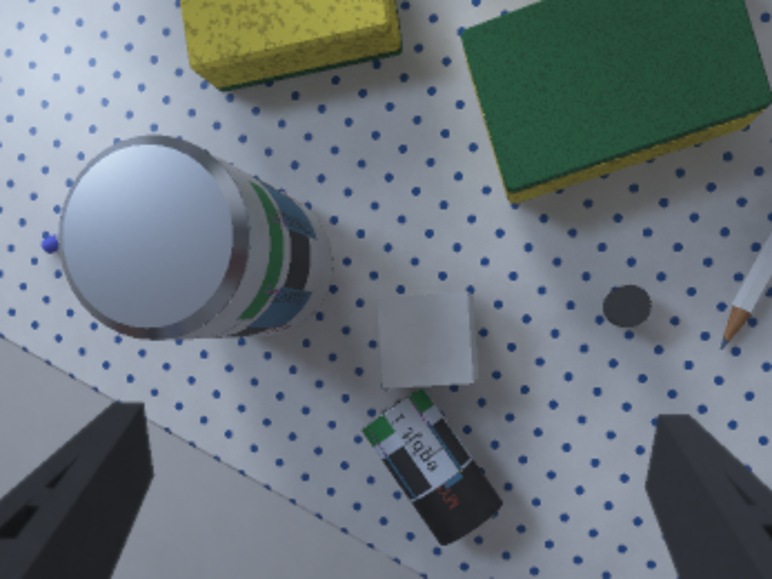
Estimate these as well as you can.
> Give me the fingertip distance to the cap seen at [626, 306]. Report lengths in centimetres.
24.0 cm.
> Sideways and up-down adjustment to point the claw at the battery seen at [432, 466]? Report lengths in centimetres.
1.3 cm right, then 12.8 cm down.
> How much does the wrist need to advance for the fingertips to be even with the sponge seen at [617, 70]? Report lengths in centimetres.
23.6 cm.
> Quick check: fingertips to the battery seen at [432, 466], along the approach axis, how far? Report lengths in centimetres.
18.6 cm.
> Determine if the end effector, advanced 27 cm along its pointing direction, would still be short of the can seen at [187, 246]. True or false?
False.
> Given the gripper's current pointing direction, how far ahead of the fingertips is the block seen at [428, 339]? Report lengths in centimetres.
20.4 cm.
